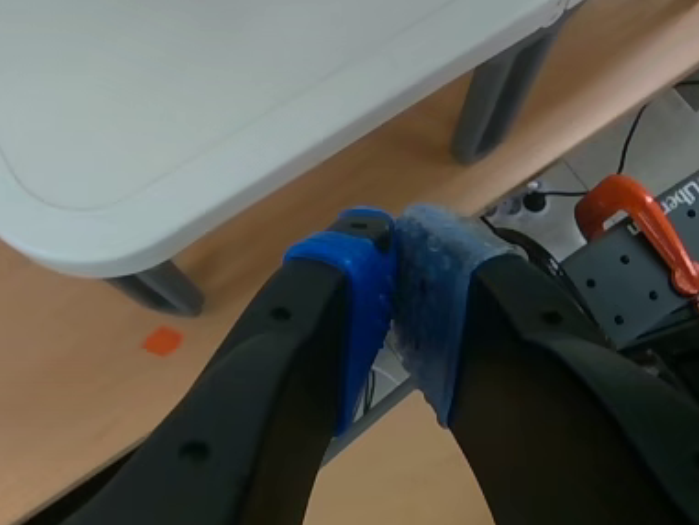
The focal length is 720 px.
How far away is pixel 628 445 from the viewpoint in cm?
7.1

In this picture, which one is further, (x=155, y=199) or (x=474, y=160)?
(x=474, y=160)

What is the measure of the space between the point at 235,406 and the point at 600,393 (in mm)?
38

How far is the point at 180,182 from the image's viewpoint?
30.1 centimetres

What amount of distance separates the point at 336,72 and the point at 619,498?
10.44 inches

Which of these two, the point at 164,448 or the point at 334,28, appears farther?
the point at 334,28

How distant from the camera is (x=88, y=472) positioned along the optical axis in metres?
0.494

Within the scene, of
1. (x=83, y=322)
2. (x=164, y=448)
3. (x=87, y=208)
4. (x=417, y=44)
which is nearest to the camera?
(x=164, y=448)

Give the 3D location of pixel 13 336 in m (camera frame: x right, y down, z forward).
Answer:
(-0.240, 0.053, 0.512)

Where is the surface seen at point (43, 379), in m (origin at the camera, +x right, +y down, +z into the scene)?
(-0.215, 0.082, 0.506)

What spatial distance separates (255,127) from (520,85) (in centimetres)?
20.2

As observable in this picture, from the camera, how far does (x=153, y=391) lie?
0.506m

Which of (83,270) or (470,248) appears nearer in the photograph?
(470,248)

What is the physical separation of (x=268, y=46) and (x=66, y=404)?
314mm

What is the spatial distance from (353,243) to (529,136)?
469 millimetres

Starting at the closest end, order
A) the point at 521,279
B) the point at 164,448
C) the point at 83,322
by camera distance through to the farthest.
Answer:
the point at 164,448, the point at 521,279, the point at 83,322

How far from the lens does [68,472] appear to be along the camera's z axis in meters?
0.493

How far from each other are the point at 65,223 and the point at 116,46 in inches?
3.28

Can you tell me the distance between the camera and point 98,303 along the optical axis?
1.698 feet

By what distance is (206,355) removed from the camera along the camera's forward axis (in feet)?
1.680

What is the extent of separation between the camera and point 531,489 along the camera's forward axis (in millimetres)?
92

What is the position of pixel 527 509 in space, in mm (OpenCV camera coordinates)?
(22, 31, 93)

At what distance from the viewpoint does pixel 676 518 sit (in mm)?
64
